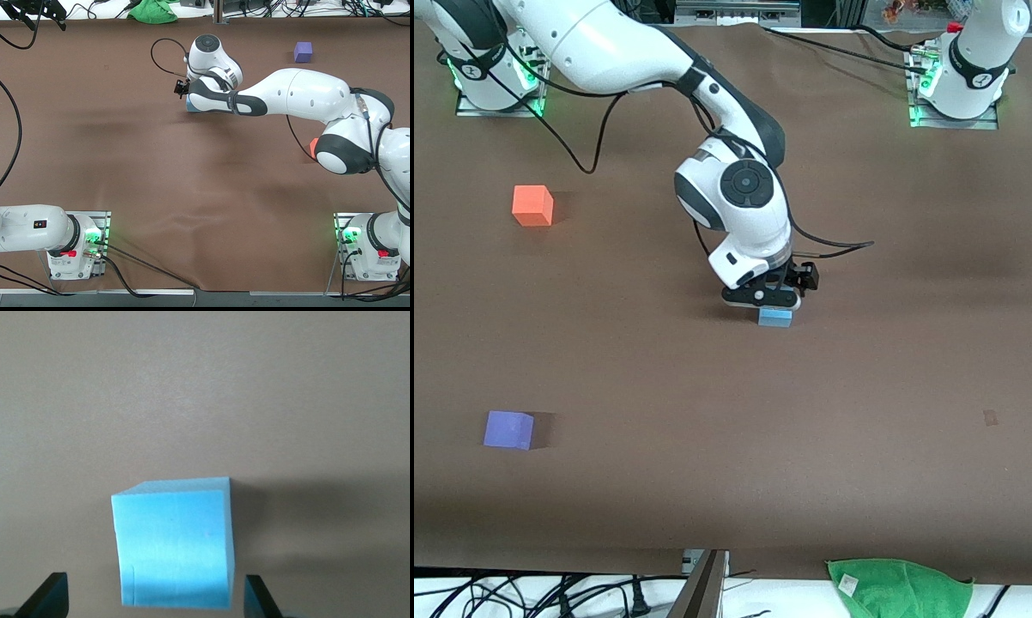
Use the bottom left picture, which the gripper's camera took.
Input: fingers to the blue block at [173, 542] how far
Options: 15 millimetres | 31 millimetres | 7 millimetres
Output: 31 millimetres
